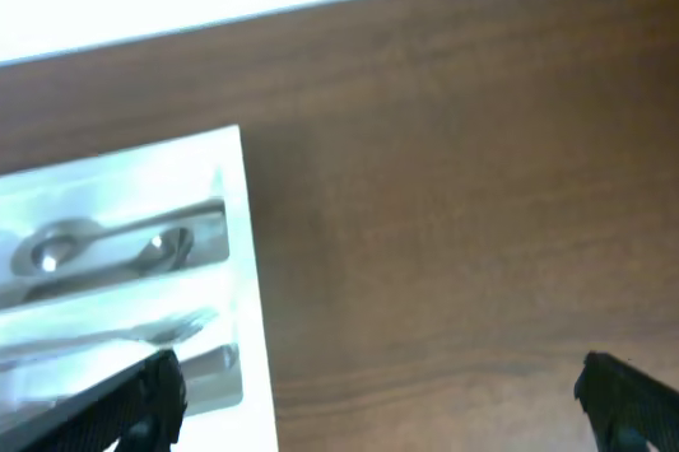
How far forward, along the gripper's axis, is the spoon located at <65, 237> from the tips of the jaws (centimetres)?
25.1 cm
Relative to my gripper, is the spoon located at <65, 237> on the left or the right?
Left
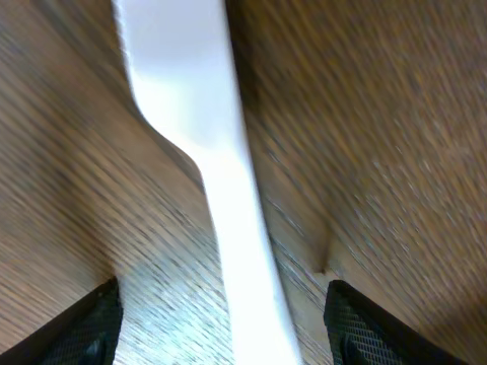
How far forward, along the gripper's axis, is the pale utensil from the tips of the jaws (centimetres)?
0.6 cm
